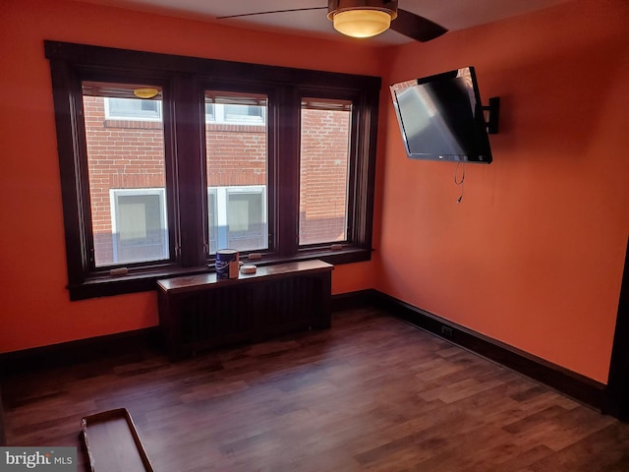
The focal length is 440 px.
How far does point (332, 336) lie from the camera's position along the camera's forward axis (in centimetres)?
375

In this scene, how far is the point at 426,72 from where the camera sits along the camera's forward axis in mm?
3713

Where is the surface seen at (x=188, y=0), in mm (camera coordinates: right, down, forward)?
(-794, -1480, 2797)

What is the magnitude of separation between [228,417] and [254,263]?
57.5 inches

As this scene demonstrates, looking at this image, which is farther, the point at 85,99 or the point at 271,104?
the point at 271,104

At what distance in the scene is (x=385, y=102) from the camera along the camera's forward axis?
415 cm

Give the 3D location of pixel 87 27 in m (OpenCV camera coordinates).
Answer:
(-1.48, -1.37, 2.91)

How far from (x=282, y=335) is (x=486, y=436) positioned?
178 centimetres

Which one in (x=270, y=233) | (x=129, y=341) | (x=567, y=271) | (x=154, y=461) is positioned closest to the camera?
(x=154, y=461)

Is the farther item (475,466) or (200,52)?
(200,52)

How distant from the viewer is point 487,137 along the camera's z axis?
2.95 meters

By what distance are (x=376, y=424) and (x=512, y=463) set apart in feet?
2.35

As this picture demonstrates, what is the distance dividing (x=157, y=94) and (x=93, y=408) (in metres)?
2.17

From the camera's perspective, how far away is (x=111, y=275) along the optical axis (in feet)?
10.8

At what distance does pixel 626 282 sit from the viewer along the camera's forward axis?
2533mm

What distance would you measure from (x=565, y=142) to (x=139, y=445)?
302cm

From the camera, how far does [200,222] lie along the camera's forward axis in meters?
3.54

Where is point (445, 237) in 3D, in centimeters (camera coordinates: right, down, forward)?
(109, 1, 368)

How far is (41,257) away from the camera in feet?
9.86

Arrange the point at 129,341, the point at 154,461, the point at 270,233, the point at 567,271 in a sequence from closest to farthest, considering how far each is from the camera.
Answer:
the point at 154,461 < the point at 567,271 < the point at 129,341 < the point at 270,233

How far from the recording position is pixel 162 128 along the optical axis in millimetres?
3336

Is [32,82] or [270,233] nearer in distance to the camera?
[32,82]

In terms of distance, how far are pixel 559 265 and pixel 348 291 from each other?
2.01m
